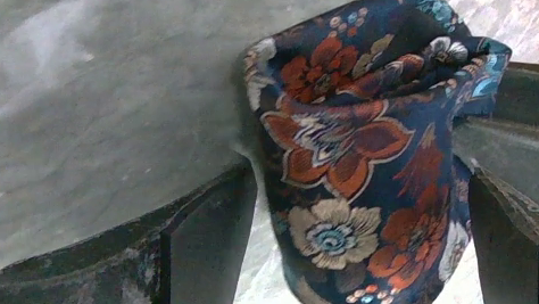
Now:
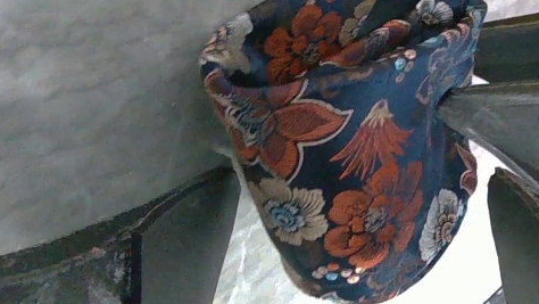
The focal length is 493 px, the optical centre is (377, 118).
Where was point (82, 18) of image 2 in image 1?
out of view
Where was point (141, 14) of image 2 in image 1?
out of view
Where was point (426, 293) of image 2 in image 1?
out of view
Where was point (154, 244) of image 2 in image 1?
on the gripper
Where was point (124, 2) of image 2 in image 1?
out of view
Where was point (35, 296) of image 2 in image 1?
on the gripper
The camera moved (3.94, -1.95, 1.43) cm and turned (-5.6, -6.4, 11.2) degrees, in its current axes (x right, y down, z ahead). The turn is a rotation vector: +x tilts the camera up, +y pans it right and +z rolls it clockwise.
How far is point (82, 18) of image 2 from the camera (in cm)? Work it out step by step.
Match in image 1: out of view, so can't triangulate
Estimated depth ≈ 10.4 cm
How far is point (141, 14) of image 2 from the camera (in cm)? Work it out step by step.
Match in image 1: out of view, so can't triangulate
Estimated depth ≈ 11.3 cm
